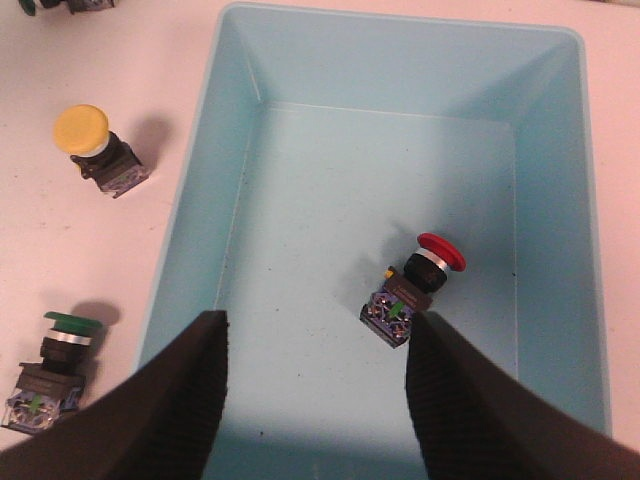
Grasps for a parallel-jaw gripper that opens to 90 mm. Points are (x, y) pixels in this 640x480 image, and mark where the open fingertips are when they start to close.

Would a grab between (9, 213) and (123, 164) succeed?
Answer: No

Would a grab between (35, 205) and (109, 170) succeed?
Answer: No

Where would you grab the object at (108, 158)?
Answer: [[63, 173], [129, 123]]

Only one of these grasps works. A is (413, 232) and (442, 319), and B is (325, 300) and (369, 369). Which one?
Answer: A

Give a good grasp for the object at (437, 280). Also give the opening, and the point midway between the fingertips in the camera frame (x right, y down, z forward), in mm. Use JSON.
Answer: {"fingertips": [[375, 265], [439, 318]], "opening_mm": 58, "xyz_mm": [64, 45, 352]}

